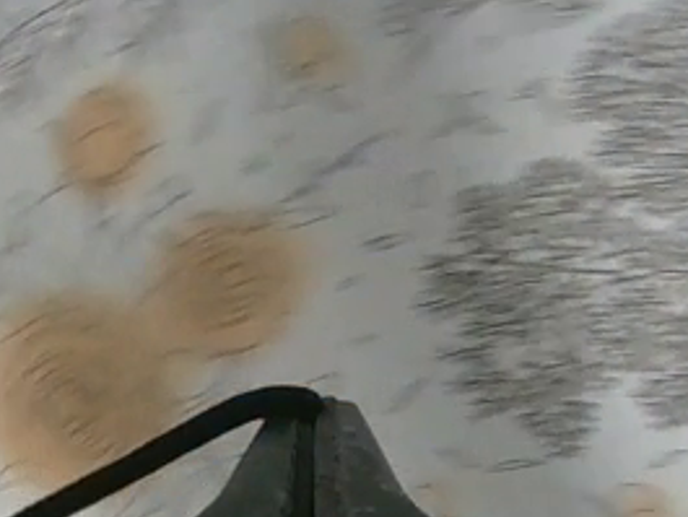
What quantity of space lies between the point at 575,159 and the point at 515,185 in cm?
1.3

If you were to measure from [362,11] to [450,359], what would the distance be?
0.237ft

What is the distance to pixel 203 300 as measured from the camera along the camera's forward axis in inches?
9.16

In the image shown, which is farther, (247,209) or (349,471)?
(247,209)

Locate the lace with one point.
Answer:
(68, 500)

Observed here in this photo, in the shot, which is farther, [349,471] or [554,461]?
[554,461]

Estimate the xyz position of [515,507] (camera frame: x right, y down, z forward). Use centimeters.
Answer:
(3.6, 5.2, 23.3)

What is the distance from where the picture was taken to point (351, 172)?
0.748 ft

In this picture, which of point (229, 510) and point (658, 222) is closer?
point (229, 510)

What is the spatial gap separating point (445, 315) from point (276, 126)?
0.169 ft

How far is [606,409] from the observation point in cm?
22.9

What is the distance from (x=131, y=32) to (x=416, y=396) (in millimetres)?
94

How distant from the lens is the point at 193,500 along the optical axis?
0.237 meters

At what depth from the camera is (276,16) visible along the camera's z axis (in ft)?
0.741

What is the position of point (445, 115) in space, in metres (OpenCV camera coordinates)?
(0.020, -0.028, 0.226)

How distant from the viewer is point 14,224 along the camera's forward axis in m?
0.234

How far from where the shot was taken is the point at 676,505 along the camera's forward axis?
23.0 cm

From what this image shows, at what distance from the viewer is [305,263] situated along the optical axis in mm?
231
